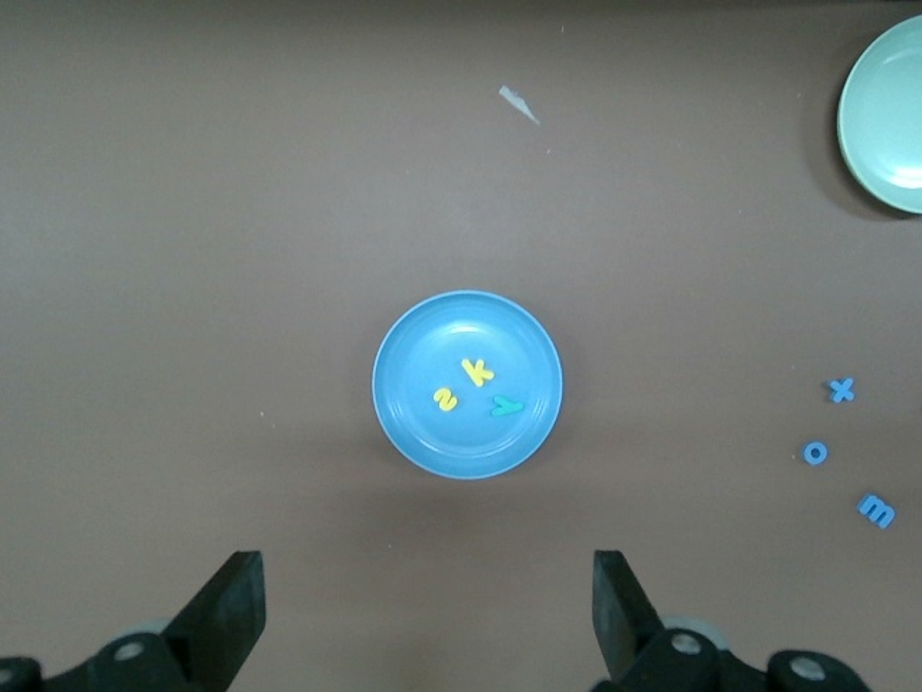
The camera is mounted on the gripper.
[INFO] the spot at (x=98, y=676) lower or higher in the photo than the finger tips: lower
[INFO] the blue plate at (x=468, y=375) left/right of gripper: right
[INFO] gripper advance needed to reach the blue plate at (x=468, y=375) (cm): 43
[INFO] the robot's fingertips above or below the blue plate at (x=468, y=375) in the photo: below
